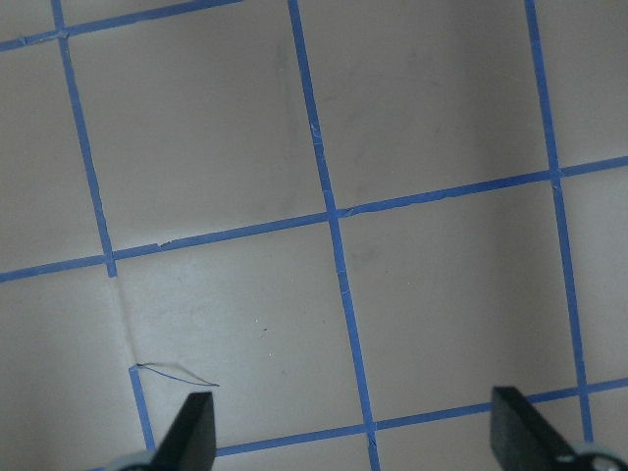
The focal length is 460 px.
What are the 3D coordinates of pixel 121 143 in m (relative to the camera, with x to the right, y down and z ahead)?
(-0.206, -0.097, 0.483)

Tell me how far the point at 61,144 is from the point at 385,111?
34.4cm

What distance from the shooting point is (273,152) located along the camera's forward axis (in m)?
0.48

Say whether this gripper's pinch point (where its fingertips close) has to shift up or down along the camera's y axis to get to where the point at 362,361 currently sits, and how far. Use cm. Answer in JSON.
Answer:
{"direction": "down", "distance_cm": 8.1}

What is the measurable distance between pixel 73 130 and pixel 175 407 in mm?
322

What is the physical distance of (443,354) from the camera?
19.67 inches

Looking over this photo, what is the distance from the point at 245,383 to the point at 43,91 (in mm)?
379

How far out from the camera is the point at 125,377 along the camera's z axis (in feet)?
1.67

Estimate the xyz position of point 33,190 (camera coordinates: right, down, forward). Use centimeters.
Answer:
(-30.3, -4.8, 48.9)

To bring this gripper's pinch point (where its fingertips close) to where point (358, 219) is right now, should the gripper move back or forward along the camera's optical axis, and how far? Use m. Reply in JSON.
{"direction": "forward", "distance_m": 0.327}

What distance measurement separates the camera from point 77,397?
20.11 inches

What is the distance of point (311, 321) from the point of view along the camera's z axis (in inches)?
19.62

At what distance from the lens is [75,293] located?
0.50m

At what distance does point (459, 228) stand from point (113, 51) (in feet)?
1.34

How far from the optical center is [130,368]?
50.7cm

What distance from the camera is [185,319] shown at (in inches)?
19.71

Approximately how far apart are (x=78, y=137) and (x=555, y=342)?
0.56 m

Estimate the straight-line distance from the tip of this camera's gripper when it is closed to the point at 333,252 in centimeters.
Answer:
33.3

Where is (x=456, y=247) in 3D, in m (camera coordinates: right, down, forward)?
(0.150, 0.013, 0.488)

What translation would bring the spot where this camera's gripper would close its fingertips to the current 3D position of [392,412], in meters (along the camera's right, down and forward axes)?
(0.073, 0.139, 0.347)

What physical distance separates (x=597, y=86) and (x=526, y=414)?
18.28 inches

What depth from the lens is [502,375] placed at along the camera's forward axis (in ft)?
1.64
